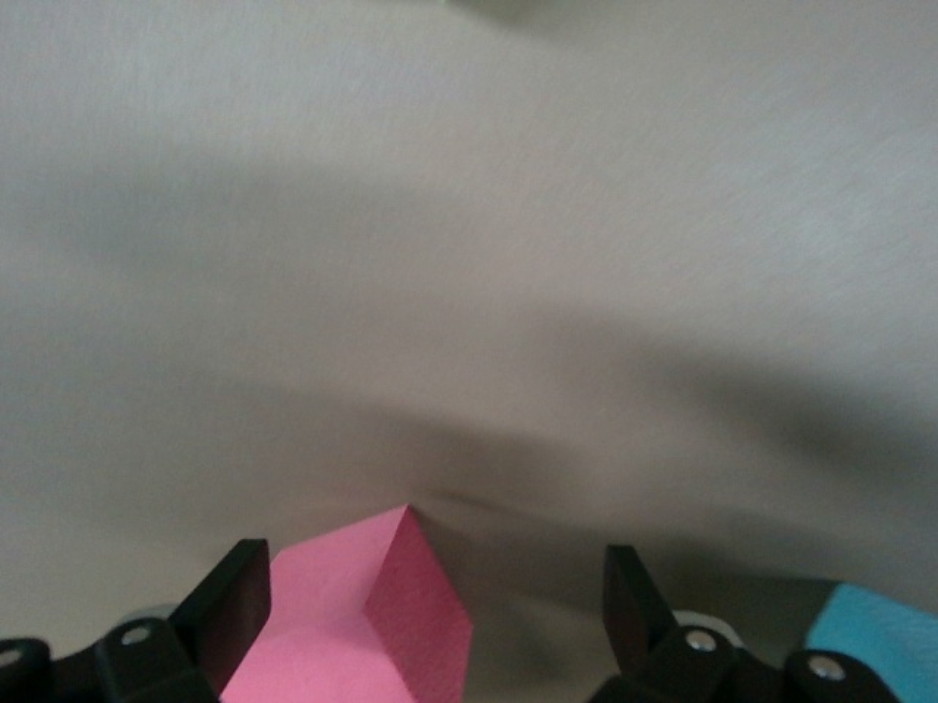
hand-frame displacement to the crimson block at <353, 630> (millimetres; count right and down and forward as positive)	[-24, 15, -5]
